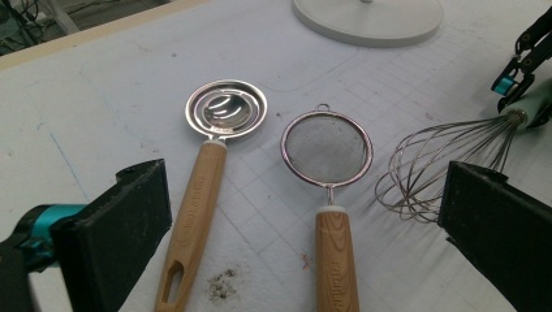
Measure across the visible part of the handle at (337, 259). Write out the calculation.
Physical size ≈ 2.1 cm
Endpoints: (317, 259), (354, 259)
Size in the image = 354 − 317 = 37 px
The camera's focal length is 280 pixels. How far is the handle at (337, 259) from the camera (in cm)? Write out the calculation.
Depth = focal length × physical size / size in the image = 280 × 2.1 / 37 = 15.9 cm
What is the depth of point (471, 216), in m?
0.081
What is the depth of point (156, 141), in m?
0.246
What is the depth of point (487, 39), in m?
0.362
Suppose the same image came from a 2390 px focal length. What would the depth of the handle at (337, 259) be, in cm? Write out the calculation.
Depth = focal length × physical size / size in the image = 2390 × 2.1 / 37 = 135.6 cm
